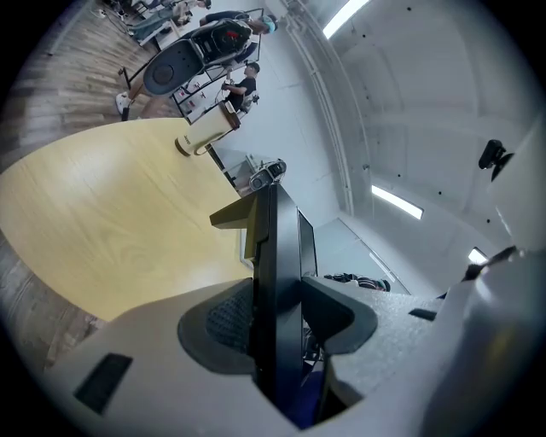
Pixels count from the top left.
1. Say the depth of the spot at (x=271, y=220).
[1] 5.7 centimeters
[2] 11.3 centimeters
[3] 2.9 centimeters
2
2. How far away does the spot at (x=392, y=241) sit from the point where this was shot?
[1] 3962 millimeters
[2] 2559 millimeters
2
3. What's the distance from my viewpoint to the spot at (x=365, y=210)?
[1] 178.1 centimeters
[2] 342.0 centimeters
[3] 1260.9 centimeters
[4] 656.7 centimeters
2
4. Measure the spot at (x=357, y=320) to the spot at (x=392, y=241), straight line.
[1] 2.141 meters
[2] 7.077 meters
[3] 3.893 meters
3
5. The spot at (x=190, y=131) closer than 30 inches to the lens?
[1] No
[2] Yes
2
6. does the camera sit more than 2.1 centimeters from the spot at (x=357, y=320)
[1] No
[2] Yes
2
